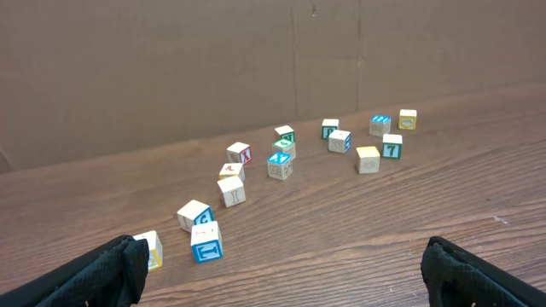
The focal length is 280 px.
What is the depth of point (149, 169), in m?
0.518
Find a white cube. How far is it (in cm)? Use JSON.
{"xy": [232, 188], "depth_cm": 38.4}
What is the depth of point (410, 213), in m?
0.345
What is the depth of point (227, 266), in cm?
30.3
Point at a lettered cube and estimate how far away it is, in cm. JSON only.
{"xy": [207, 251], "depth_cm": 30.5}
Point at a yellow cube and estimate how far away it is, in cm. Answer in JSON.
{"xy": [408, 114], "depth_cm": 54.0}
